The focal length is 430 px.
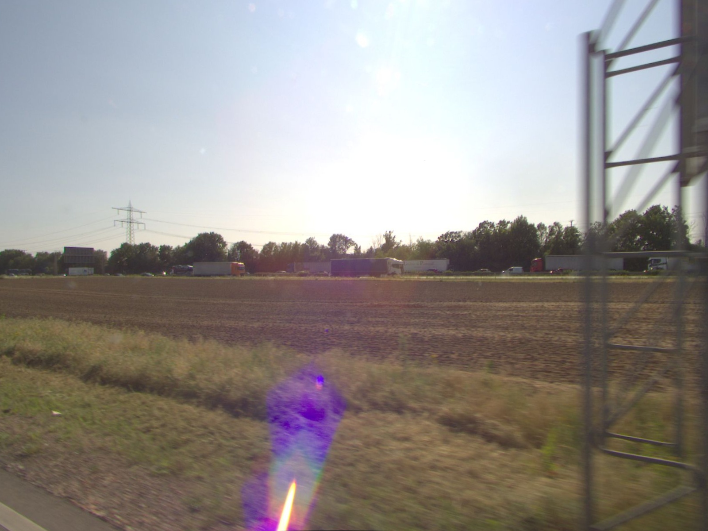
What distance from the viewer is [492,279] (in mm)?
72468

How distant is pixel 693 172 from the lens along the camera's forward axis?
3.41 m

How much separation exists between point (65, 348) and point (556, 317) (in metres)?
14.3

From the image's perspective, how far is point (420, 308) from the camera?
2184 centimetres

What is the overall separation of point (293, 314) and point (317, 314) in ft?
3.66

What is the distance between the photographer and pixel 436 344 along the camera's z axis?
35.5 feet

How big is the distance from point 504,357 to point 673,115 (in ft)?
23.9

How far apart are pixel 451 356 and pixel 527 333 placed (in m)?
4.01

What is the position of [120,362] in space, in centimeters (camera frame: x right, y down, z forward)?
(-372, 148, 674)

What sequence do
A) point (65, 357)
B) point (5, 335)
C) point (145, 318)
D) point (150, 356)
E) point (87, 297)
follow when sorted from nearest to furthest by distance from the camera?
point (150, 356) < point (65, 357) < point (5, 335) < point (145, 318) < point (87, 297)

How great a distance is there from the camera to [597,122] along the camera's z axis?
91.5 inches

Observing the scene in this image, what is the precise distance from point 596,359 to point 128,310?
929 inches

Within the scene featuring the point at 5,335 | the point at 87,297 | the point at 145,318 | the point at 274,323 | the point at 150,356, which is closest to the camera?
the point at 150,356

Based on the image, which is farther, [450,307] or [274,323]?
[450,307]

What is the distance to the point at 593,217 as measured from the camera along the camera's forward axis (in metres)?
2.32

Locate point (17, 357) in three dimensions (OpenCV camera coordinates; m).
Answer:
(-6.36, 1.68, 7.91)

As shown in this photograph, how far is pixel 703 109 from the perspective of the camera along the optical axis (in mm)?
2490

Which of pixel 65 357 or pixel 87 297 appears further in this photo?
pixel 87 297

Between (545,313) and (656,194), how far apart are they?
14.5 metres

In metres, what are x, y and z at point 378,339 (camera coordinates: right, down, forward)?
(0.65, 1.93, 11.79)

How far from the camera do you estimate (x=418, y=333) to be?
40.4 ft

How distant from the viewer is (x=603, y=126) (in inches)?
92.7
